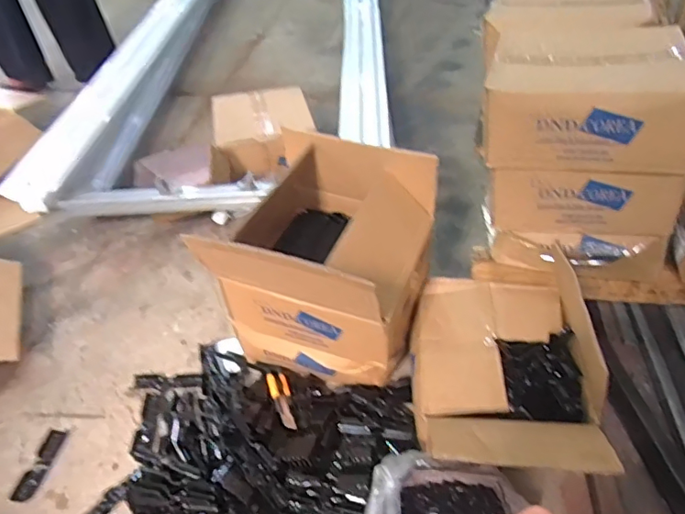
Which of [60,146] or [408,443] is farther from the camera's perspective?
[60,146]

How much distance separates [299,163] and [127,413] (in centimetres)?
57.0

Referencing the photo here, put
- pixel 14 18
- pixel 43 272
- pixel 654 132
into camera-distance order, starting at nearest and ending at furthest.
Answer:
1. pixel 654 132
2. pixel 43 272
3. pixel 14 18

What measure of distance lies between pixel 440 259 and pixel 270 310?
497 mm

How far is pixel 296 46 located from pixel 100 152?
99.1cm

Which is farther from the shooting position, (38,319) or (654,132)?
(38,319)

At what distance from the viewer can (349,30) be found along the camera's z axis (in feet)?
6.137

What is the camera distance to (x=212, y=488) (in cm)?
86.6

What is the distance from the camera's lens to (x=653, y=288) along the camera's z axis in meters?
1.011

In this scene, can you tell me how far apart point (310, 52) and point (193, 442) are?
1.646m

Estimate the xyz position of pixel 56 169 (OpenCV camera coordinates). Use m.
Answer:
(-0.699, -0.217, 1.419)

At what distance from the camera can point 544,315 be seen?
96.6cm

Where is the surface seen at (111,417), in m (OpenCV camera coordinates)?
(-0.424, 0.299, 1.050)

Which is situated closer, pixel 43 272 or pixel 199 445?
pixel 199 445

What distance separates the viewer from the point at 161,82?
1924 millimetres

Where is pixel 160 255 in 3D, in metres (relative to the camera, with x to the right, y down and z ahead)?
(-0.442, -0.003, 1.379)

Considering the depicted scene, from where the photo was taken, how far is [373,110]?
57.04 inches

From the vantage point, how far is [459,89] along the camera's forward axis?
1.890 m

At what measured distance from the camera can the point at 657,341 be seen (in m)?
0.998

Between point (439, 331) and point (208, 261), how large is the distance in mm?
423

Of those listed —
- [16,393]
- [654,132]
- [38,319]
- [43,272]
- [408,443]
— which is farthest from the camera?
[43,272]

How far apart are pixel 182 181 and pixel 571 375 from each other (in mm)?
1070

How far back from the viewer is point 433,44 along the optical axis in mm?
2143
